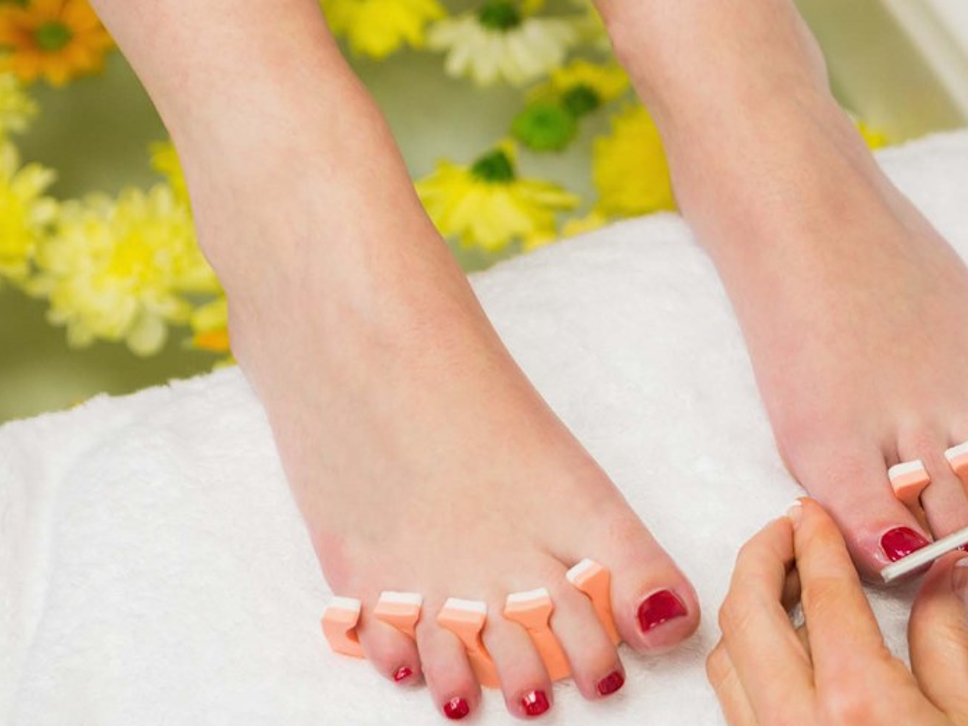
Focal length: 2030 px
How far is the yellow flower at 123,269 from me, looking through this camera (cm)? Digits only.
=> 63.0
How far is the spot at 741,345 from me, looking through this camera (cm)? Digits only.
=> 51.2
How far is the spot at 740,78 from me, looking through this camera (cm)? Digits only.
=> 52.1
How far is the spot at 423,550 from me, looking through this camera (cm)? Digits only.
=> 46.3
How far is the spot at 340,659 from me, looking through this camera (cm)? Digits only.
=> 45.5
